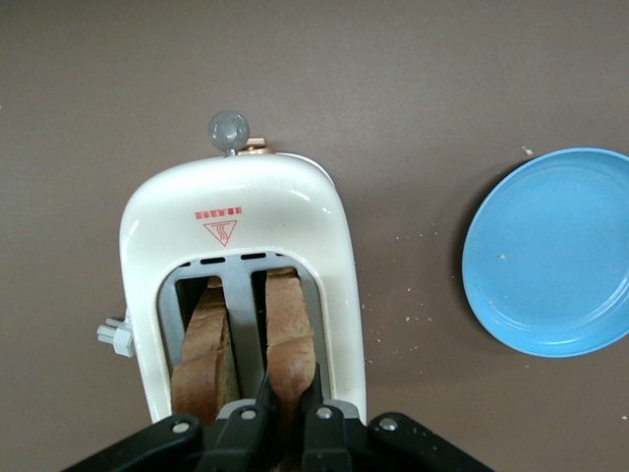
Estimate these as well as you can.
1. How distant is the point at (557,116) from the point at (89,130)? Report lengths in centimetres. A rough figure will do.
43
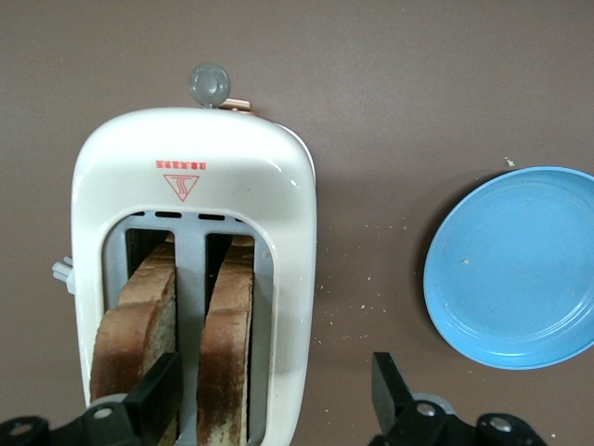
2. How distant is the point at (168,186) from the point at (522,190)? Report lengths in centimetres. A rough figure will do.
31
